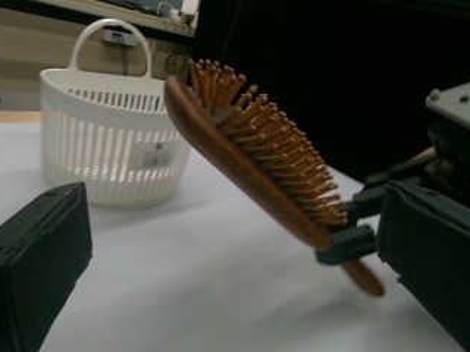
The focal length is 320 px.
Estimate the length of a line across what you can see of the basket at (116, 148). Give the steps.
True size ≈ 16.2 cm
Opposite edges: (73, 51), (135, 206)
Apparent size = √((135 - 73)² + (206 - 51)²) = 167 px
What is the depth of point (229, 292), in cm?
24.7
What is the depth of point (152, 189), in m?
0.313
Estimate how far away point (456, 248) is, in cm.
6.8
